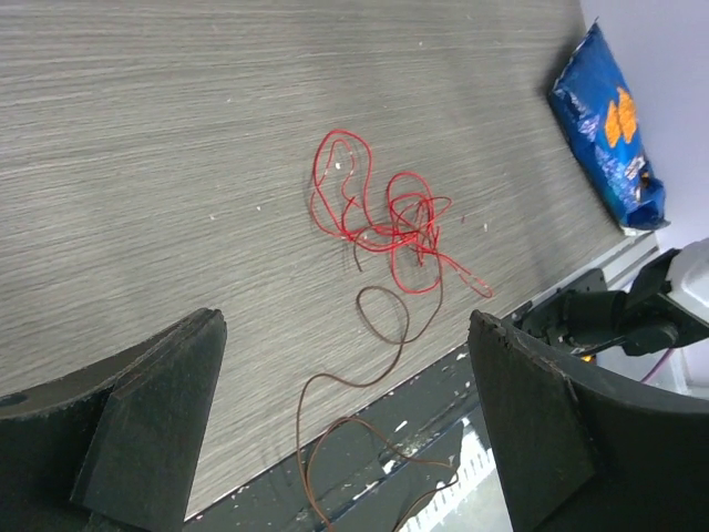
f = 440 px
Prompt: The table at [166, 111] is how far from the camera? Answer 'NOT_FOUND' if you can't see it.
Response: 28 cm

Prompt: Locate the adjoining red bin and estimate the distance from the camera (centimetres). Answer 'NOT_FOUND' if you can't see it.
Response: NOT_FOUND

Prompt: Looking at this photo, what's the depth of pixel [449, 121]?
Response: 44 cm

Prompt: Tell which is farther away: pixel [4, 226] or pixel [579, 176].
Response: pixel [579, 176]

